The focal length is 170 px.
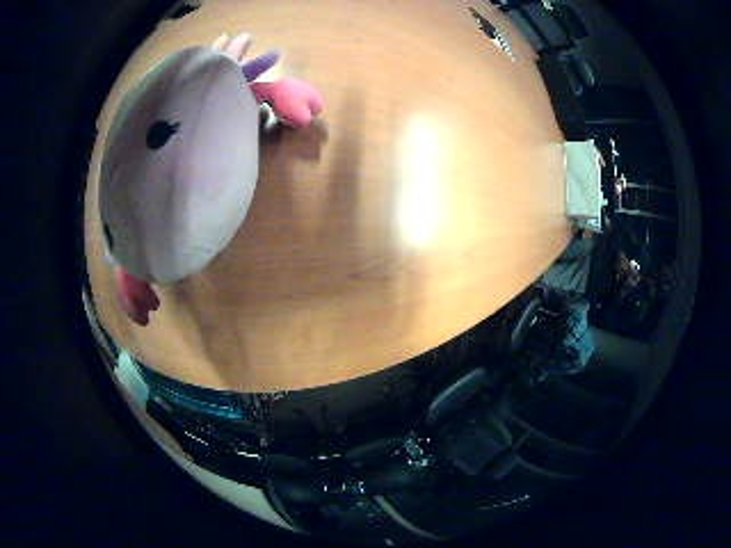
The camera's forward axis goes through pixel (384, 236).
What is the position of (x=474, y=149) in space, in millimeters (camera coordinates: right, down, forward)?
(113, -105, 186)

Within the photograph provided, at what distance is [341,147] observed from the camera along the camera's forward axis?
120mm

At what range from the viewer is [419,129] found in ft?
0.485

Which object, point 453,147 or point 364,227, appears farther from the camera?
point 453,147

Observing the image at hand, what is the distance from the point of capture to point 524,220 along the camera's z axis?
0.277m

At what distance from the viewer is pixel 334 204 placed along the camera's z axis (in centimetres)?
12.5

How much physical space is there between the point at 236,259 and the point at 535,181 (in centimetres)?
51.9

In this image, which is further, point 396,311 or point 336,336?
point 396,311

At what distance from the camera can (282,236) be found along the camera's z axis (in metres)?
0.110

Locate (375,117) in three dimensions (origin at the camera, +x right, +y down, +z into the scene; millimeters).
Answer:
(-8, -99, 129)

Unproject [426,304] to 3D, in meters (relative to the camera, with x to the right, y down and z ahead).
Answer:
(0.047, 0.083, 0.181)

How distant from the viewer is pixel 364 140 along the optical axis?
12.7 cm

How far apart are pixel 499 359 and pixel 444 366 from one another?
0.517 metres

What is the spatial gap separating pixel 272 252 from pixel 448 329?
232 millimetres

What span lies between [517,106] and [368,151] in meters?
0.383

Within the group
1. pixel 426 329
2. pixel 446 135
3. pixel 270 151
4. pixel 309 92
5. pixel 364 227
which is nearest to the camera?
pixel 309 92

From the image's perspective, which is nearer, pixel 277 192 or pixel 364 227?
pixel 277 192

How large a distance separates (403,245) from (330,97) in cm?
14.4

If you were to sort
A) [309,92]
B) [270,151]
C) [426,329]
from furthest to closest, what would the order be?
[426,329] → [270,151] → [309,92]

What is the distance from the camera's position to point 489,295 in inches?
9.64

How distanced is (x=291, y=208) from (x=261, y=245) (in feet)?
0.113

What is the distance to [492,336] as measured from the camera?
149.0cm

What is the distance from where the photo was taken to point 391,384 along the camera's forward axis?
112.6 centimetres
